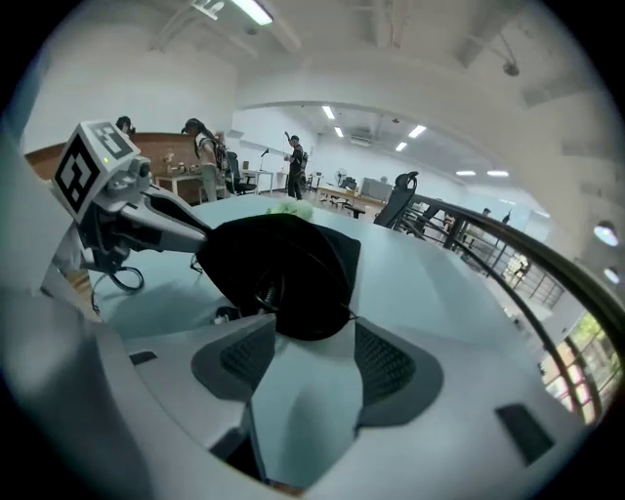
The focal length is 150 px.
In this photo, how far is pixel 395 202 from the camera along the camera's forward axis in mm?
1160

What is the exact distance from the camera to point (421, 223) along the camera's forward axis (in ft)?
7.967

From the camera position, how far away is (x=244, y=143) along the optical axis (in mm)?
2906

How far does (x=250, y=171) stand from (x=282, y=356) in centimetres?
395.2

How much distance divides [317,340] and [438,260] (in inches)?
22.87

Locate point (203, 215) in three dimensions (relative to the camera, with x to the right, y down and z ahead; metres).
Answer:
(-0.379, -0.109, 0.429)

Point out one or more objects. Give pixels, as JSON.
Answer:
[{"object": "bag", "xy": [292, 259]}]

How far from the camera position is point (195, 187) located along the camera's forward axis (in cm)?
230.3

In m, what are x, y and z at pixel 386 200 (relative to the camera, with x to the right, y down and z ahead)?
(0.997, -0.646, 1.882)

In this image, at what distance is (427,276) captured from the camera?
350 millimetres

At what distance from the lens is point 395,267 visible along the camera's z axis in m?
0.367

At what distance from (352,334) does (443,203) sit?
4.762 ft

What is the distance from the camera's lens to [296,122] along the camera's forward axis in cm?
420.0

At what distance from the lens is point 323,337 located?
0.555 ft

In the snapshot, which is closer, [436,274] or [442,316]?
[442,316]

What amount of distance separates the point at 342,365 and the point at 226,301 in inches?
6.92

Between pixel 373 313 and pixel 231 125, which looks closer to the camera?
pixel 373 313

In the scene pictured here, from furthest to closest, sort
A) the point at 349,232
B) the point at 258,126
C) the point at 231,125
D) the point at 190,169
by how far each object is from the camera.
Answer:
the point at 258,126
the point at 231,125
the point at 190,169
the point at 349,232
